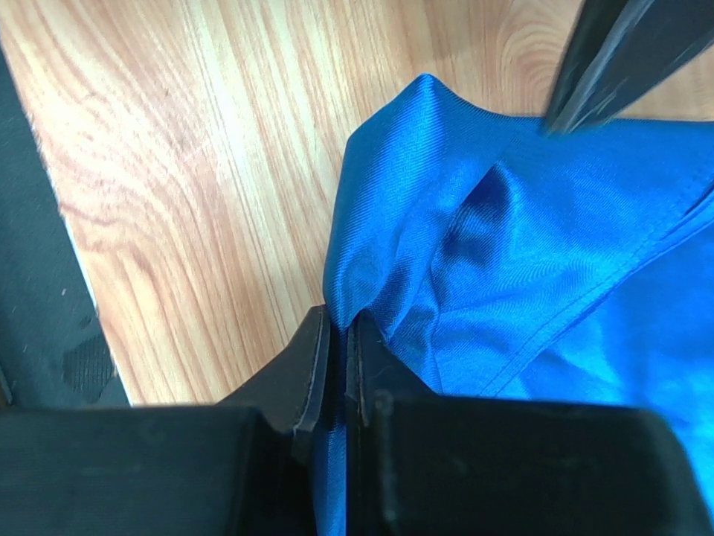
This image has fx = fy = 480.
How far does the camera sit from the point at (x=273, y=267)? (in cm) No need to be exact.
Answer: 16cm
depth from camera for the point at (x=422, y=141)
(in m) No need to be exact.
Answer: 0.13m
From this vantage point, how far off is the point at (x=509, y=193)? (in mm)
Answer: 160mm
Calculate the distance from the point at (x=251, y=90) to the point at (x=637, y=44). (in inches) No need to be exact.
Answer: 4in
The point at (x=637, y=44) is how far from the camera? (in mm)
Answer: 77mm
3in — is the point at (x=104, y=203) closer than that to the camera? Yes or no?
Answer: no
